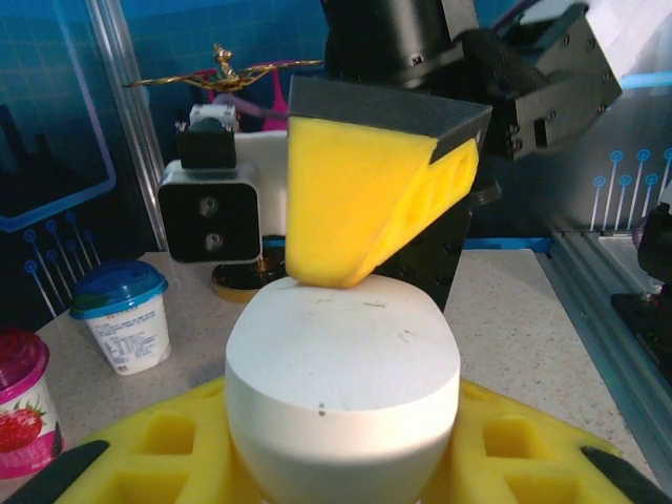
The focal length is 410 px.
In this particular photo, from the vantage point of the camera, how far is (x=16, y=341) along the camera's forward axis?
35.0 centimetres

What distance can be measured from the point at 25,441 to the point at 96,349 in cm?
18.9

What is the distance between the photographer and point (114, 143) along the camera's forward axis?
2.363 ft

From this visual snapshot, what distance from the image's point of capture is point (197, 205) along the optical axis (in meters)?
0.17

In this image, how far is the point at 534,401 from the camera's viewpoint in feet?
1.22

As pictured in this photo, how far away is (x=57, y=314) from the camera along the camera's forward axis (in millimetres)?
609

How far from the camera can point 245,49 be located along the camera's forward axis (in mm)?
670

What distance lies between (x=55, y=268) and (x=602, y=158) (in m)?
0.85

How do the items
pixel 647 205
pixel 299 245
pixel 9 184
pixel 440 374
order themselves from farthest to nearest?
pixel 647 205 > pixel 9 184 > pixel 299 245 > pixel 440 374

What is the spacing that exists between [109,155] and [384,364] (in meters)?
0.78

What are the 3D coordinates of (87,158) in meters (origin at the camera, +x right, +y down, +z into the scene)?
(-0.407, -0.153, 0.664)

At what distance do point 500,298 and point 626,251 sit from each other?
242mm

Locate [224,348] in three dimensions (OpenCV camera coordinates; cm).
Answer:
(-13.5, 11.7, 49.4)

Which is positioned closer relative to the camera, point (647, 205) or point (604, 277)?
point (604, 277)

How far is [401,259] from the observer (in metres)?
0.17

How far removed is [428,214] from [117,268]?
0.45 meters

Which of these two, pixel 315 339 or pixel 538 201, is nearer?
pixel 315 339

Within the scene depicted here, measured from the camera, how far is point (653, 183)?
0.63m

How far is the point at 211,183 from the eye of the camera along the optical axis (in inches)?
6.52

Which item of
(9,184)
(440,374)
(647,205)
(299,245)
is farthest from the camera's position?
(647,205)

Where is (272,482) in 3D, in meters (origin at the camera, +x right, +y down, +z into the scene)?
(-0.010, 0.035, 0.061)

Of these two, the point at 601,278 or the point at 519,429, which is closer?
the point at 519,429

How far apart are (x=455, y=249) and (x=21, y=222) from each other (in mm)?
625
